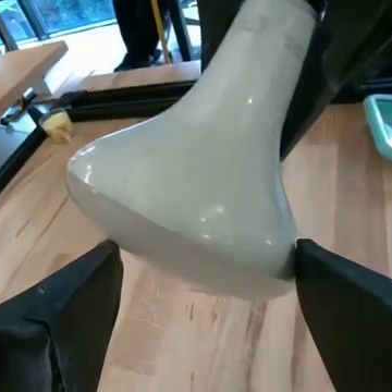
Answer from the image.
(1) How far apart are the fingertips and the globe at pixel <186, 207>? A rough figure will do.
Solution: 24 mm
